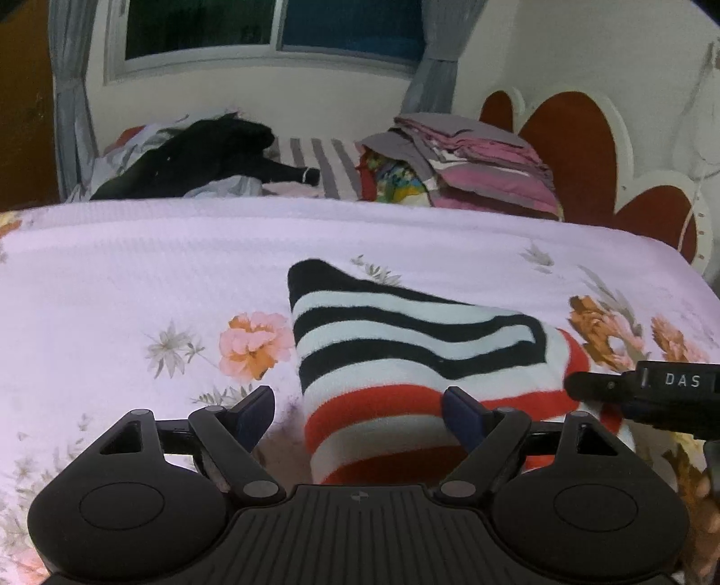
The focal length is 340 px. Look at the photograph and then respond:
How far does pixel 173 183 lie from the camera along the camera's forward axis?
0.798 meters

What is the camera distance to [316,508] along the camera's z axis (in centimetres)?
5.6

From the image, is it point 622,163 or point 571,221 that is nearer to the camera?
point 622,163

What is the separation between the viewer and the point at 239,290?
0.877 feet

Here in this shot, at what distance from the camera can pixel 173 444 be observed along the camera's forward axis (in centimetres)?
8.5

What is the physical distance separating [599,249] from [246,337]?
537 mm

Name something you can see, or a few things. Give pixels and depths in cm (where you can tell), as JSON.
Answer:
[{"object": "small folded garment", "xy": [405, 360], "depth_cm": 18.0}, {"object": "window", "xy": [269, 27]}, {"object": "floral bedspread", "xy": [134, 279], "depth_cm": 25.3}]

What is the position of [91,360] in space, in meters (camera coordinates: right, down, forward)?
(-0.204, 0.037, 0.192)

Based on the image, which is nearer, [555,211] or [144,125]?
[555,211]

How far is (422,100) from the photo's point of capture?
57.36 inches

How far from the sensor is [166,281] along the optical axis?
0.850 ft

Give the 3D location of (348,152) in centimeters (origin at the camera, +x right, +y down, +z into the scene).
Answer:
(-5.7, -72.8, 141.3)

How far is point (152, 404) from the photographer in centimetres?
18.5

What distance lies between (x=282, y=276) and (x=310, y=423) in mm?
158

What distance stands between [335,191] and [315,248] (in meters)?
0.846

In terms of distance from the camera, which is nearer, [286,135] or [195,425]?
[195,425]

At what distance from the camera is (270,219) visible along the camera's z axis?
0.344m

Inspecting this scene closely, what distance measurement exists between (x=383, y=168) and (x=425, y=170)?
0.866 ft
